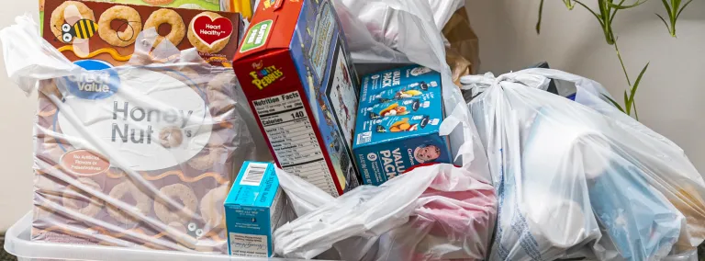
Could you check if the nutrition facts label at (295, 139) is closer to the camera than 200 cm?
yes
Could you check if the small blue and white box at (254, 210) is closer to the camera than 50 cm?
no
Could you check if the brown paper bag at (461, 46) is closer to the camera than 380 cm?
yes
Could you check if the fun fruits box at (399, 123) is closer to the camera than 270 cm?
yes
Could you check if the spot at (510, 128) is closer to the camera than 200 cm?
yes
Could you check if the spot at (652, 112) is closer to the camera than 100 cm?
no
